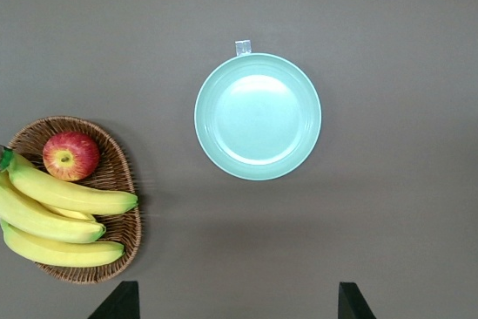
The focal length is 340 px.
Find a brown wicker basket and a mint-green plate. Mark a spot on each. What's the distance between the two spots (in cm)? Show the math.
Brown wicker basket: pixel (112, 174), depth: about 54.9 cm
Mint-green plate: pixel (257, 109), depth: about 54.2 cm
Offset in the image plane: about 25.8 cm
Depth offset = 54.9 - 54.2 = 0.7 cm
Total distance = sqrt(offset in the image plane^2 + depth offset^2) = sqrt(25.8^2 + 0.7^2) = 25.8 cm
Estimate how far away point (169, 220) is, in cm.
57.2
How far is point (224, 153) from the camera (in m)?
0.544
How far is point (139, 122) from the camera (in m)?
0.549
